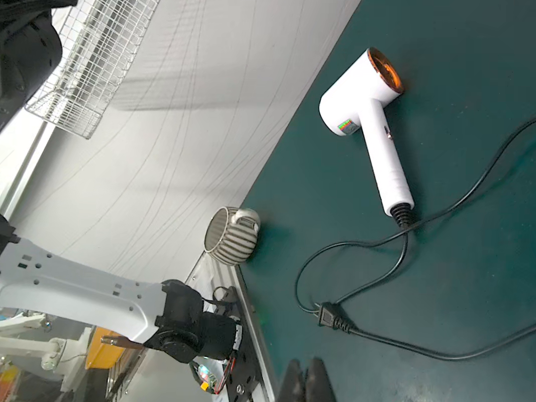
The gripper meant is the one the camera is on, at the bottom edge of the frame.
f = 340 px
The forward offset of the white hair dryer from the gripper's fingertips along the approach axis is 41.9 cm.
The side-to-side move that centers the gripper on the white hair dryer is 8.9 cm to the right.
